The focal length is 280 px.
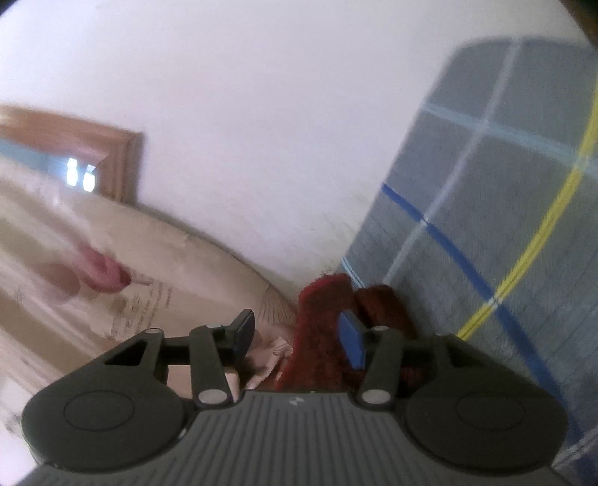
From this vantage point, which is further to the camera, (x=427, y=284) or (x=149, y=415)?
(x=427, y=284)

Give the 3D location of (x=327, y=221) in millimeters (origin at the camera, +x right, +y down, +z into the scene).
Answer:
(45, -35, 362)

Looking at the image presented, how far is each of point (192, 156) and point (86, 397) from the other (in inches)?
12.65

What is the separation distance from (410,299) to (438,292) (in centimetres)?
3.3

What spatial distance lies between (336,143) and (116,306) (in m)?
0.431

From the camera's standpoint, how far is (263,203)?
35.2 cm

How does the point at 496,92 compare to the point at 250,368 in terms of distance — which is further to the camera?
the point at 250,368

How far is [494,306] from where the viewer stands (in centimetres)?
13.2

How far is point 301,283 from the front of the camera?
0.417m

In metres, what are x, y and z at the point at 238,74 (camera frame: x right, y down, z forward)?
(-0.061, -0.193, 0.263)

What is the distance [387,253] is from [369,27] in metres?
0.250

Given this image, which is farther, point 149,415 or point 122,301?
point 122,301

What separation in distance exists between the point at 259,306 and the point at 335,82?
0.997ft

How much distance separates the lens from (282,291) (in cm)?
42.1

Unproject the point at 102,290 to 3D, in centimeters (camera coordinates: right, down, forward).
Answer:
(-33.6, 7.4, 40.4)

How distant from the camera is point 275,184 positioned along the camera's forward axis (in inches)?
13.25

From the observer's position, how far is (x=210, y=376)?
0.063 meters

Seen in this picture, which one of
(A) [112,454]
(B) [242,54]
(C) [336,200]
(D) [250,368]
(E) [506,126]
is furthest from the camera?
(D) [250,368]

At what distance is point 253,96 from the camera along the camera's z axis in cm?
27.7

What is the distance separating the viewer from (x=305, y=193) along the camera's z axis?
0.342 meters

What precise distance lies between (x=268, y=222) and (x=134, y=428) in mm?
334

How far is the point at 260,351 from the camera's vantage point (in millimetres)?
490

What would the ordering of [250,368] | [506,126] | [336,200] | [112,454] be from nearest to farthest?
1. [112,454]
2. [506,126]
3. [336,200]
4. [250,368]
